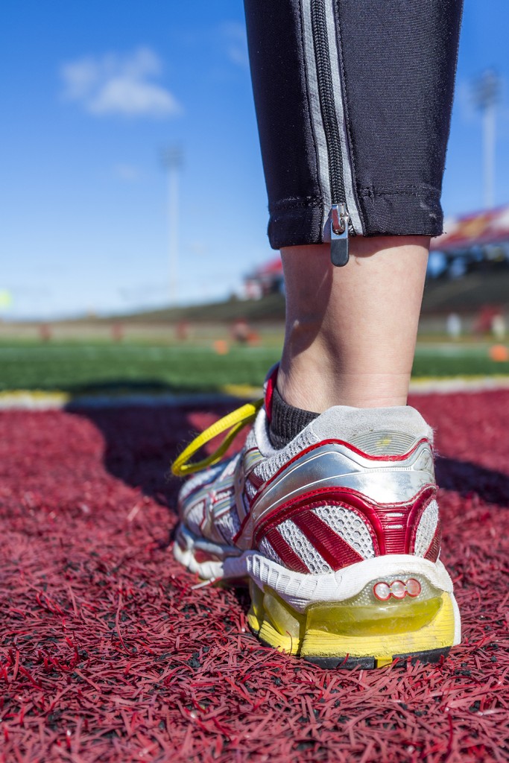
Hey, which is nearer the camera, the yellow lace loop or the running shoe at x=326, y=534?
[A] the running shoe
[B] the yellow lace loop
Answer: A
Let me know the length of the yellow lace loop.
[A] 0.098 m
[B] 0.046 m
[C] 0.031 m
[D] 0.067 m
Answer: D
Please compare the black ankle sock and the yellow midsole and say which is nearer to the camera.
[A] the black ankle sock
[B] the yellow midsole
Answer: B
